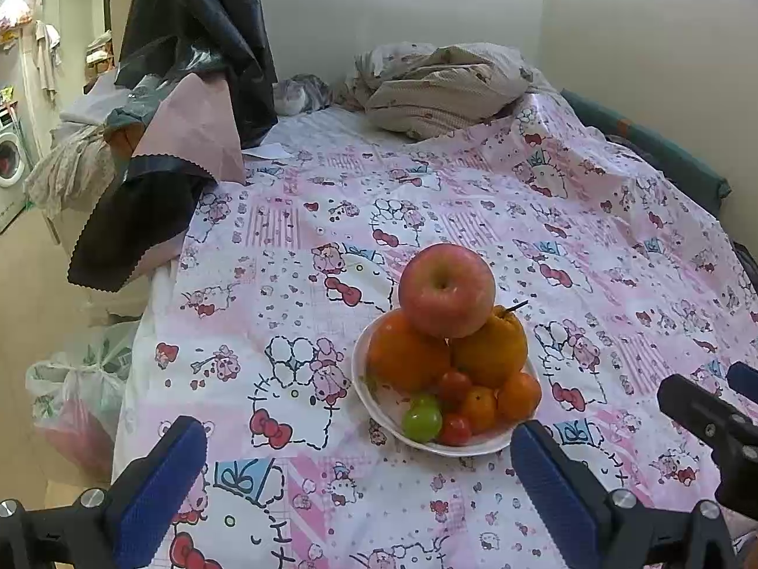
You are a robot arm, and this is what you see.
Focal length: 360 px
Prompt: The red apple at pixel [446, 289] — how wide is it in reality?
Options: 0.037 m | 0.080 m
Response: 0.080 m

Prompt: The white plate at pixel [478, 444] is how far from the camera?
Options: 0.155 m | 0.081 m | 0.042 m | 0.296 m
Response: 0.296 m

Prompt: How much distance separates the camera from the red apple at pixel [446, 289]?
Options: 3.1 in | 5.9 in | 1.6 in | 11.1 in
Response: 11.1 in

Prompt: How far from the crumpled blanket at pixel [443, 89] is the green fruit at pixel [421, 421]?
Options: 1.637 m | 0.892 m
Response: 0.892 m

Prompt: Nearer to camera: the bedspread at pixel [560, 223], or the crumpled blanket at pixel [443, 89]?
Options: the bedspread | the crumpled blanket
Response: the bedspread

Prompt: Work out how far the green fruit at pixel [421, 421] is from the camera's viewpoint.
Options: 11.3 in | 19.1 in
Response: 11.3 in

